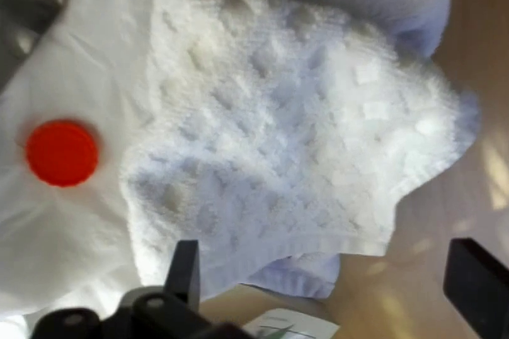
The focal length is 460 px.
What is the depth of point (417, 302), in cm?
34.8
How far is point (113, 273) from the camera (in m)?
0.26
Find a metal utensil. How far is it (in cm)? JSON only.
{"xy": [0, 57], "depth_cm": 20.1}
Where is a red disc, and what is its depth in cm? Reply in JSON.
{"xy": [62, 154], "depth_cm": 22.5}
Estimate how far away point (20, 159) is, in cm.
22.2
